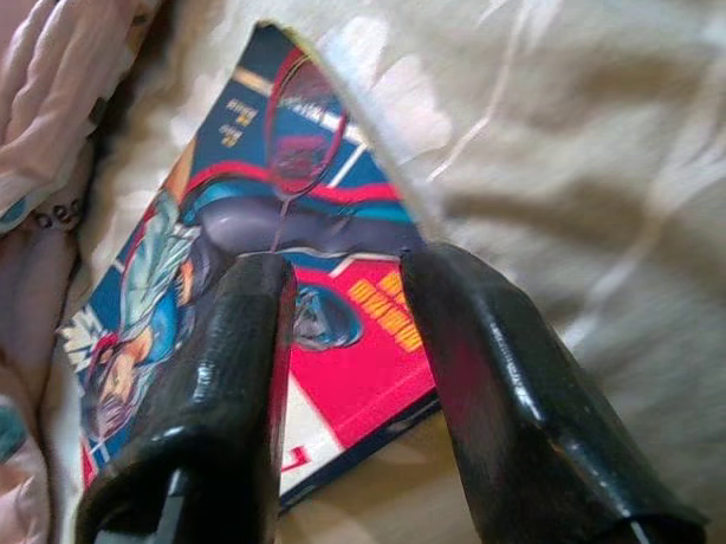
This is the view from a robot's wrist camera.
- Between the spot at <396, 20> and the spot at <665, 205>, which is at greater depth? Answer in a sentence.
- Comparing the spot at <665, 205> and the spot at <396, 20>, the more distant object is the spot at <396, 20>.
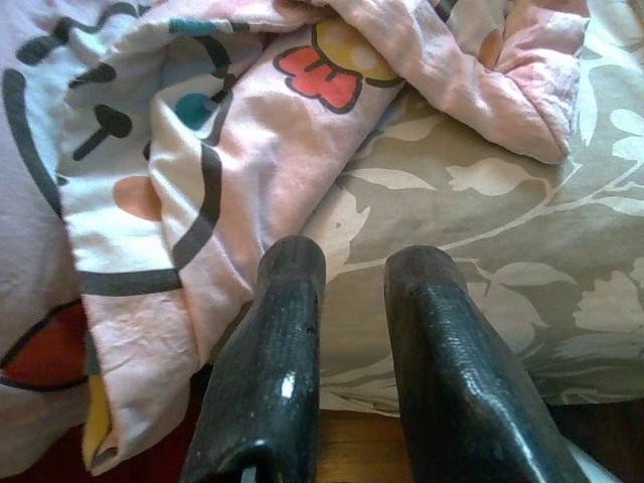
- Between the spot at <613, 335> and the spot at <93, 76>, which is at greater depth? Answer in a sentence.
- Comparing the spot at <93, 76> and the spot at <613, 335>, the more distant object is the spot at <613, 335>.
